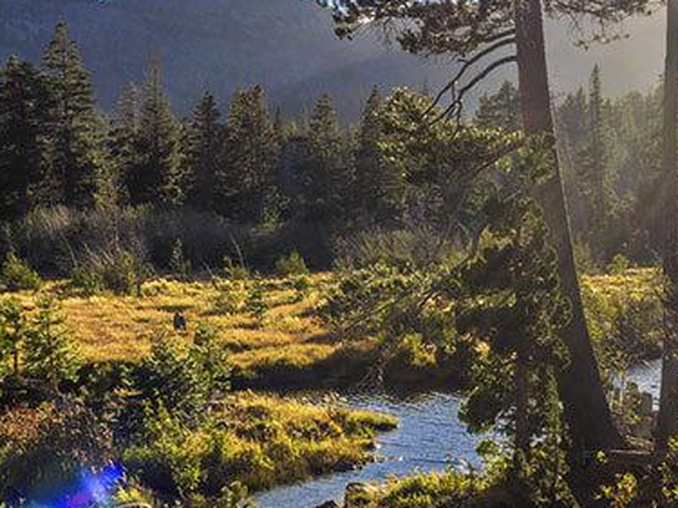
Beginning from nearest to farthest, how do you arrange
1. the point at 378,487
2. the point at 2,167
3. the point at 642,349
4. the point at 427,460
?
the point at 378,487, the point at 427,460, the point at 642,349, the point at 2,167

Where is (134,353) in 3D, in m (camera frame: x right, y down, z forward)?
(-6.32, 3.08, 24.43)

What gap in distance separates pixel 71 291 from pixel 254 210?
30.5 meters

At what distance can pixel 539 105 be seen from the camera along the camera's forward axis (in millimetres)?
10631

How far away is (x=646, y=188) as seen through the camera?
53.8m

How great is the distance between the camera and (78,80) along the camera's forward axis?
190ft

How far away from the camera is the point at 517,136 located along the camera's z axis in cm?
1024

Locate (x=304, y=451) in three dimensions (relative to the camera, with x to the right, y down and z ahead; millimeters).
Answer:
(-687, 4442, 17010)

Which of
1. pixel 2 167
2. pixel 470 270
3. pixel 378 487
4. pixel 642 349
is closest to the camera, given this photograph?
pixel 470 270

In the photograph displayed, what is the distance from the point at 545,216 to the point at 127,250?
132 ft

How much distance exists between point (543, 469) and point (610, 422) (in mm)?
2052

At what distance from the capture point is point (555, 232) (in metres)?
10.6

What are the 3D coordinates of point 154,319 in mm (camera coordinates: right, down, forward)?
(-7264, 2538, 30870)

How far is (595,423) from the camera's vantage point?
10501mm

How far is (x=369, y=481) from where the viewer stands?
15.1m

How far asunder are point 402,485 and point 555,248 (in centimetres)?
539

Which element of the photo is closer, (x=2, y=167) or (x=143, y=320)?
(x=143, y=320)

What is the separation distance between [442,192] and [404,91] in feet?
5.19

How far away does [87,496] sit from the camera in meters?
13.2

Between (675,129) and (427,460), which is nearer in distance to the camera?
(675,129)

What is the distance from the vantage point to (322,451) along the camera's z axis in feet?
55.9

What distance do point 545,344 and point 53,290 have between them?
3357 cm

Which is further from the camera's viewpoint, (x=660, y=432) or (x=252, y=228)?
(x=252, y=228)
